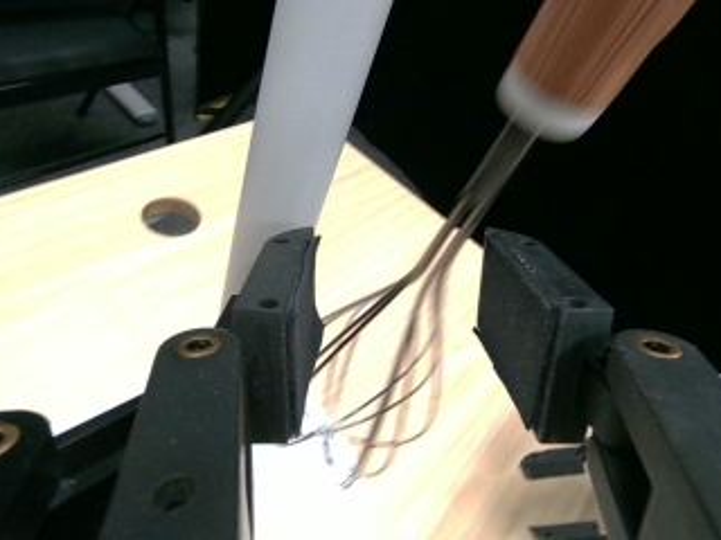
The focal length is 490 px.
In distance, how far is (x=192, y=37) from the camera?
1855mm

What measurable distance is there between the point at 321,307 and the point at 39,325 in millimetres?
205

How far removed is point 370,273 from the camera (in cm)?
46.7

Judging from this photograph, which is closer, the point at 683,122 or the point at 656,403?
the point at 656,403

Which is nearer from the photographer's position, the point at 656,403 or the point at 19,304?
the point at 656,403

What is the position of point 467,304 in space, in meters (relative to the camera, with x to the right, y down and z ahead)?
(0.106, 0.034, 0.480)

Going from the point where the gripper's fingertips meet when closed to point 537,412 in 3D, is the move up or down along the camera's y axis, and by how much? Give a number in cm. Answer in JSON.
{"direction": "down", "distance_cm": 2.3}

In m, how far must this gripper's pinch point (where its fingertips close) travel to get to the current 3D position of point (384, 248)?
0.385

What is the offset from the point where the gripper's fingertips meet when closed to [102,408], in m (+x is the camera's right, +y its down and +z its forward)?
(-0.175, 0.086, 0.200)

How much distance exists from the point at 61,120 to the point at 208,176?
3.884 feet

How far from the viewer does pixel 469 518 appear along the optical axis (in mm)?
340

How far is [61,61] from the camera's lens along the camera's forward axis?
0.881 meters

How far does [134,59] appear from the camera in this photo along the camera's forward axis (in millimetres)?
964

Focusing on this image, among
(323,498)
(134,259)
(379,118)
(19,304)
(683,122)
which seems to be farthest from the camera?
(379,118)

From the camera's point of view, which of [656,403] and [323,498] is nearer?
[656,403]

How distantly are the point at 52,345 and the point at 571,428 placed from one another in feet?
1.134

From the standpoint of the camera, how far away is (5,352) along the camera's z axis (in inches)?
12.48

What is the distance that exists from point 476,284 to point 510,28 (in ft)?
2.857

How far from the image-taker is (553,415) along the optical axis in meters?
0.083

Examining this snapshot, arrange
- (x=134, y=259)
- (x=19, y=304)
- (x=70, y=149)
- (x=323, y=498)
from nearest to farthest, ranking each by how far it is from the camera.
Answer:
(x=323, y=498)
(x=19, y=304)
(x=134, y=259)
(x=70, y=149)

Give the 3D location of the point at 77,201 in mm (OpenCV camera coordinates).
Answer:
(-240, -59, 417)

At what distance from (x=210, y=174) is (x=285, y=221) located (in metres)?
0.414

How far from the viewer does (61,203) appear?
0.410 meters

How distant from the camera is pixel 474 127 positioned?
1291mm

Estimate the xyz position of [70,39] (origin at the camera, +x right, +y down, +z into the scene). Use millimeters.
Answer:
(-543, -434, 919)

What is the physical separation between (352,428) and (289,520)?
8.1 centimetres

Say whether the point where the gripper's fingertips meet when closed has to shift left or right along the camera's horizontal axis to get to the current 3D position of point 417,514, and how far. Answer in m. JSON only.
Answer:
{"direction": "right", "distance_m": 0.028}
